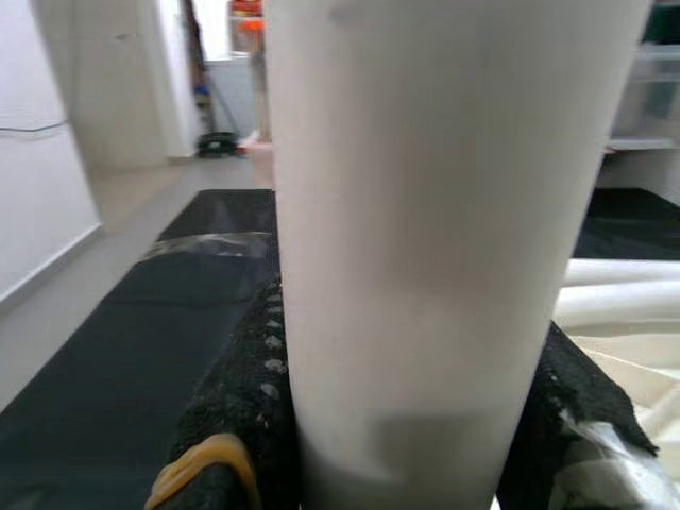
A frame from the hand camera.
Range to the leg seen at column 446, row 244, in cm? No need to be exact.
5 cm.
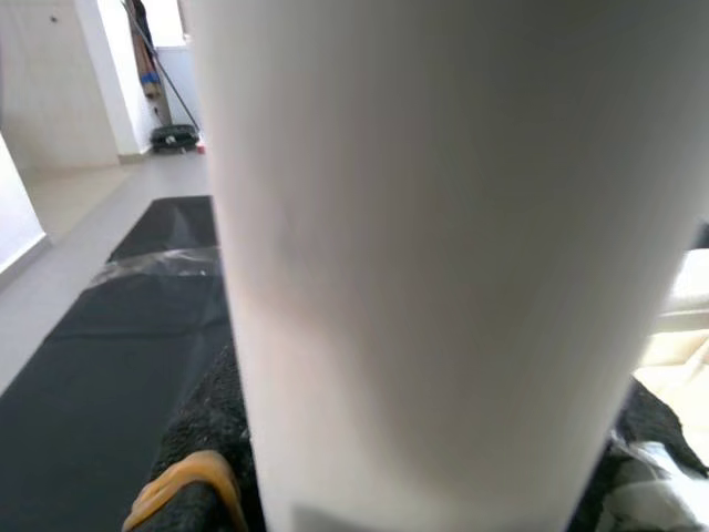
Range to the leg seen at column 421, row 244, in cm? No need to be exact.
5 cm.
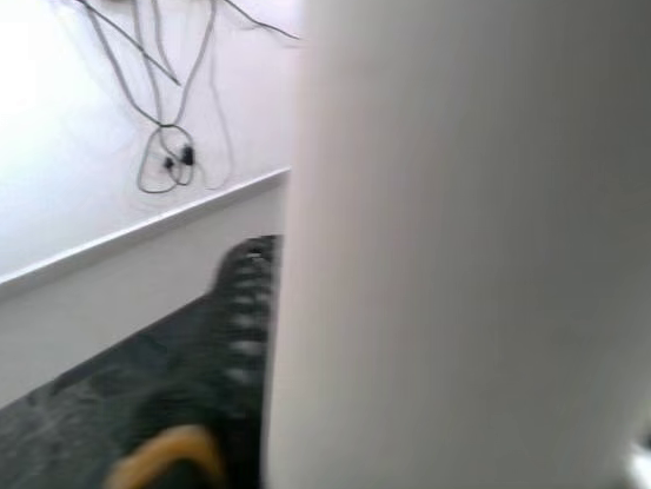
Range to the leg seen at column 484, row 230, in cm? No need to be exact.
5 cm.
